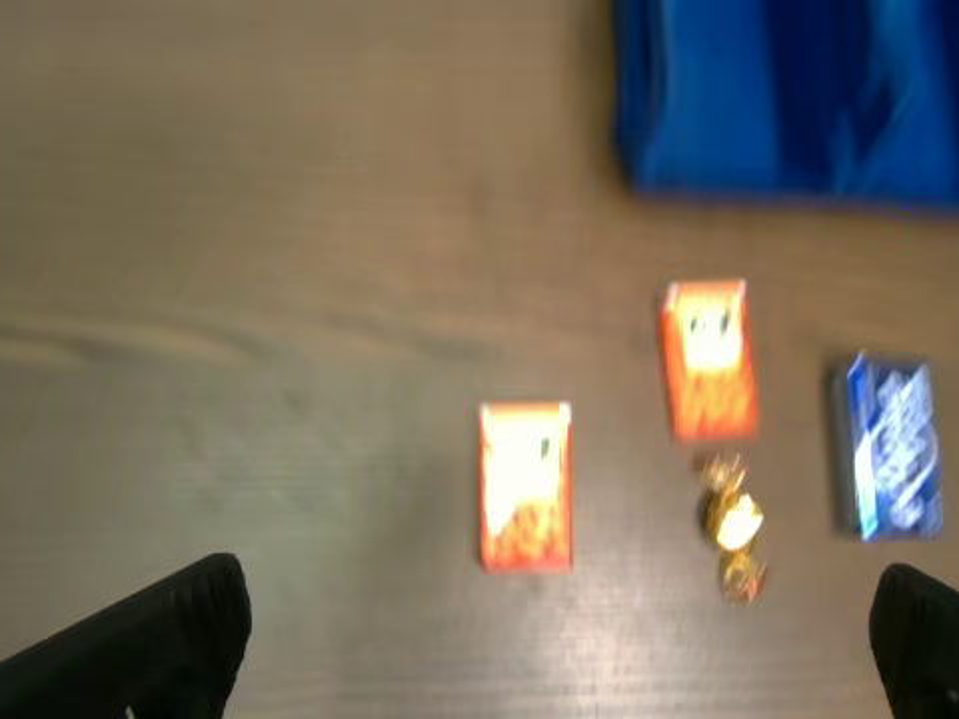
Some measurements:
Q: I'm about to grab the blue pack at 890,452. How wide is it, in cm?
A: 4.4 centimeters.
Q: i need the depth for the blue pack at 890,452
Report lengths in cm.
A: 28.4 centimeters.
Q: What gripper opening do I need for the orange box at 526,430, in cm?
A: 3.8 centimeters.
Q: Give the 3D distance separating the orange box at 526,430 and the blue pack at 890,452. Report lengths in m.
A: 0.161 meters.
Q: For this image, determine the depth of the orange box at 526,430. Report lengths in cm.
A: 28.2 centimeters.
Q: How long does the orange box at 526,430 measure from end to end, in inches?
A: 2.8 inches.
